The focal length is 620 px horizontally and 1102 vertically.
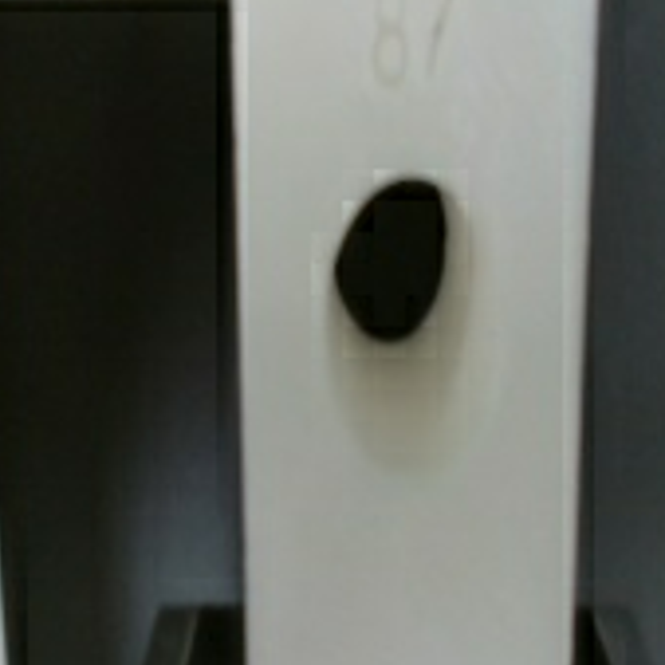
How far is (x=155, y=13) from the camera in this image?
0.080 meters

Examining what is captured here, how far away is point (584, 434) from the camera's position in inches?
3.42

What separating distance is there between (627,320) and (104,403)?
2.88 inches

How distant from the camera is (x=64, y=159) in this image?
8.5 cm

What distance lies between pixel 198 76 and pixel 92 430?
1.28 inches

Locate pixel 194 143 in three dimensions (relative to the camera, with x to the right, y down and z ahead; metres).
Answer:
(-0.018, -0.014, 0.084)

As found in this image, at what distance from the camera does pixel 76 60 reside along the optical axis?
8.3 centimetres

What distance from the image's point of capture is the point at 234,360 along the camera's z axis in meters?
0.087

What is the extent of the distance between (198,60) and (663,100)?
0.061m

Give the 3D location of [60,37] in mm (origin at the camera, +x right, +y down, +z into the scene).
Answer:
(-35, -22, 82)

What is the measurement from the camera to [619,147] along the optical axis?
0.082 meters

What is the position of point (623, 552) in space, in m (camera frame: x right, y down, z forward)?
(0.042, 0.018, 0.089)

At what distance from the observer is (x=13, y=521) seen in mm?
86

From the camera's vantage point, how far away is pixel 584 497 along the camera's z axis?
88 millimetres

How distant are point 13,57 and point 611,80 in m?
0.077

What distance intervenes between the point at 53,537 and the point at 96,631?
0.010 m

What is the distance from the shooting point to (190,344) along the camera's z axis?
8.7 centimetres
